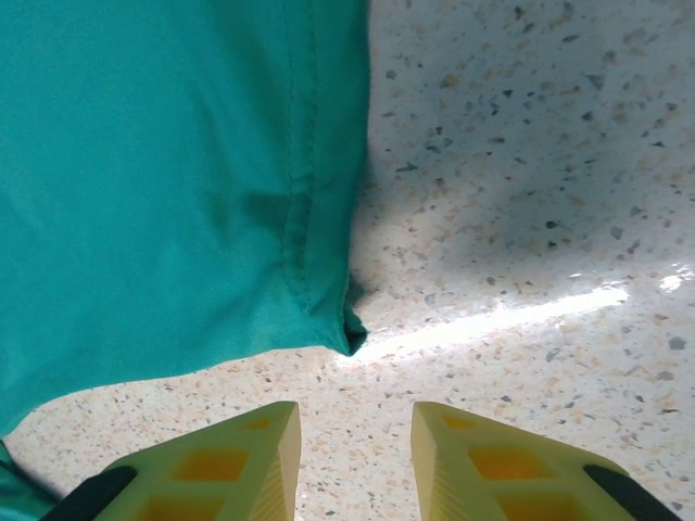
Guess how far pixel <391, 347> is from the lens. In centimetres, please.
I'd say 13.5 centimetres.
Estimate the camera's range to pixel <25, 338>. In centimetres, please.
Depth: 19.7 centimetres.
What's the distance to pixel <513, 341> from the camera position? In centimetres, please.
Roughly 12.0 centimetres from the viewpoint.
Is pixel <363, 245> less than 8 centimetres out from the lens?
No.
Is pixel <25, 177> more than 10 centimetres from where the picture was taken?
Yes.
